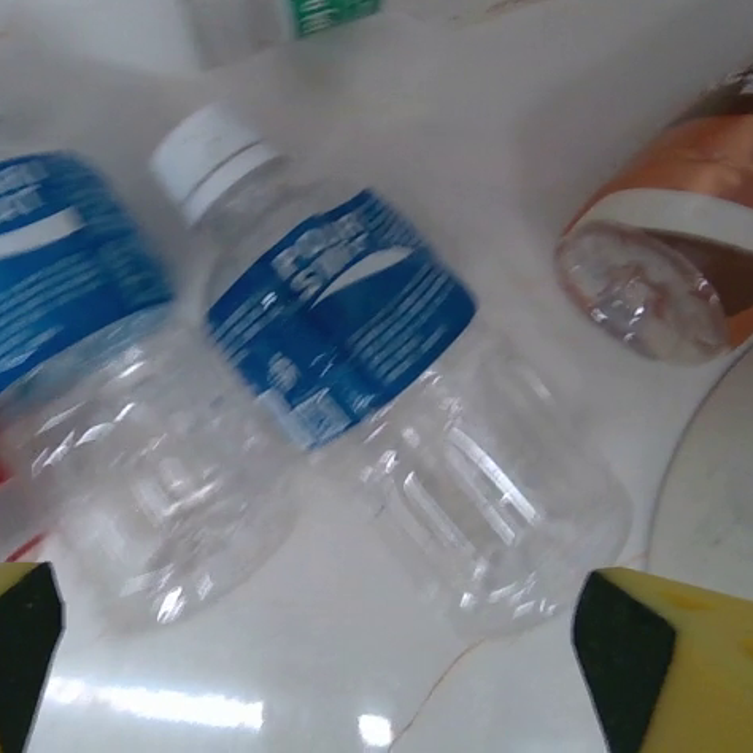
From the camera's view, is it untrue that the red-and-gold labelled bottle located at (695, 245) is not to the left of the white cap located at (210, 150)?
No
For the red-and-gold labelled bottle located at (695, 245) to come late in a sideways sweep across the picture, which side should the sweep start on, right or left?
Left
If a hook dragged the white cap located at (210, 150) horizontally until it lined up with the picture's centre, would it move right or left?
Right
